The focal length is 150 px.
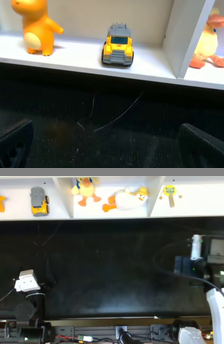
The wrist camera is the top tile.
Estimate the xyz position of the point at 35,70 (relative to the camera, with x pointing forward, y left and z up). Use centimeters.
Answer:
(45.0, 23.9, 4.2)

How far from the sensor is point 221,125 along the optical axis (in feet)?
1.071

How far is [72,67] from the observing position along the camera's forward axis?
306mm

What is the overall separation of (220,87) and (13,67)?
1.786 feet

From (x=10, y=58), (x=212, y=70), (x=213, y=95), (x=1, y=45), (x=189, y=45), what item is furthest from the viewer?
(x=213, y=95)

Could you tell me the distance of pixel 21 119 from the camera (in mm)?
288

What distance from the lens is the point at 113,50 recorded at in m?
0.285

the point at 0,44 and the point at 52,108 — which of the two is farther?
the point at 0,44

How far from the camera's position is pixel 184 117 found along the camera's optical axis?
1.109ft

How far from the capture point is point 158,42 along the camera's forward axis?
1.511ft

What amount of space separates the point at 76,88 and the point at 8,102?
162 mm

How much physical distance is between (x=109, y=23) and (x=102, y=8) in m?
0.045

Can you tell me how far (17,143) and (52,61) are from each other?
0.261 meters

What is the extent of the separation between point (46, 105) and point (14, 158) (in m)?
0.268

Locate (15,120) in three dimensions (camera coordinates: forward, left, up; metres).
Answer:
(0.284, 0.193, -0.073)

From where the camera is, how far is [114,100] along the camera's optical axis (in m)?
0.367

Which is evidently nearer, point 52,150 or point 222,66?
point 52,150

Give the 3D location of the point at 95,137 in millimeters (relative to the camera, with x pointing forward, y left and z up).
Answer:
(271, 31, -97)

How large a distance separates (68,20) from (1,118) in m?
0.323

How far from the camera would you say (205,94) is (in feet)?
1.368

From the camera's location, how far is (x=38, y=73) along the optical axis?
436mm

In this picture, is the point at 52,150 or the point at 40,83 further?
the point at 40,83

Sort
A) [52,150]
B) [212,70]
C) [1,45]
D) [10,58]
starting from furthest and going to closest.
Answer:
[1,45] > [212,70] > [10,58] > [52,150]
